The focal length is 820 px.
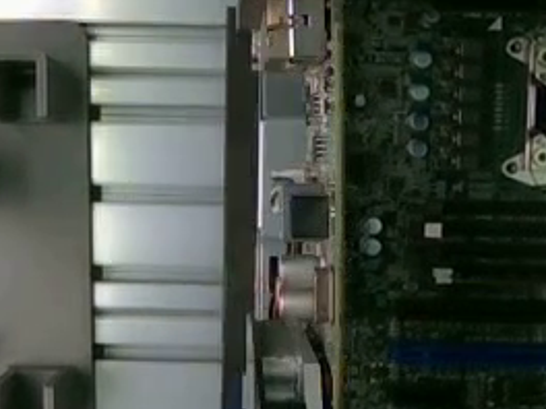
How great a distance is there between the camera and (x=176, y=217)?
0.404m

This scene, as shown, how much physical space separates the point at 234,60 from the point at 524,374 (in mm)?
202

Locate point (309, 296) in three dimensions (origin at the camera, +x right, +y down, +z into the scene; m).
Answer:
(0.007, 0.018, 0.158)

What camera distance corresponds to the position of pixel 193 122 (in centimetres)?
40.2

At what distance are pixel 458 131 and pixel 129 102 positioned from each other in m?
0.159

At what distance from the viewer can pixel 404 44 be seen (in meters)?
0.381

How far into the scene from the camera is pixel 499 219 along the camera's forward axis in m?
0.384

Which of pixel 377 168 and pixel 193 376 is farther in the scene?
pixel 193 376

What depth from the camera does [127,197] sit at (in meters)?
0.404

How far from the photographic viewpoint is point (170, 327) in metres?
0.407

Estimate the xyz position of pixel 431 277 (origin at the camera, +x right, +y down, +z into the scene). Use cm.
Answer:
(7.4, 3.5, 38.5)

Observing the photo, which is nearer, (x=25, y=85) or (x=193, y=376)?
(x=25, y=85)

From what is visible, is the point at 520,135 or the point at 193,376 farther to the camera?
the point at 193,376

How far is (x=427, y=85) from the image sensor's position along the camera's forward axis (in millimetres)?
381

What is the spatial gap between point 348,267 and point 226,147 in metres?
0.081

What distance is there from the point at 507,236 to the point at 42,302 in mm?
227

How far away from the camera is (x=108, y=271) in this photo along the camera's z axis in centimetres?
40.5

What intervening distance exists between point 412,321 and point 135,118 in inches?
6.55

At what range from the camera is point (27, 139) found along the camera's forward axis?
0.397 m

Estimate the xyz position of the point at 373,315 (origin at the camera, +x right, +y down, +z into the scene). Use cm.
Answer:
(4.7, 5.3, 38.7)

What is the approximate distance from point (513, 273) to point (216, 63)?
0.573ft
